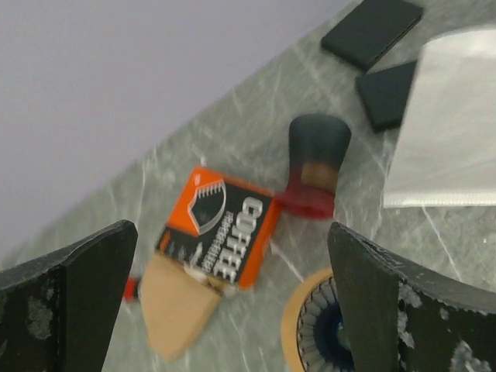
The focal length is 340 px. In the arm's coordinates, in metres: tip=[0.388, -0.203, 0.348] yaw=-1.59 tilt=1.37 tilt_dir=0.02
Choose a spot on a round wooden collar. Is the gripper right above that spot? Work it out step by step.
Round wooden collar: pixel (311, 282)
Where the gripper would land: (290, 315)
Error right in the picture ~ 0.032 m
Error up in the picture ~ 0.013 m
Picture right, in the arm's axes = (cos(yaw), sin(yaw)) = (cos(-1.59), sin(-1.59)) = (-0.019, -1.000)
Picture up, in the arm's axes = (-sin(yaw), cos(yaw)) = (1.000, -0.019)
Move = error right * picture right + error up * picture up = 0.032 * (-0.019, -1.000) + 0.013 * (1.000, -0.019) = (0.012, -0.032) m
Target = tip + move = (0.388, -0.203) + (0.012, -0.032) = (0.400, -0.235) m
Length of the move = sqrt(0.012**2 + (-0.032)**2) = 0.034 m
Lined up (within 0.02 m)? 0.034 >= 0.02, so no
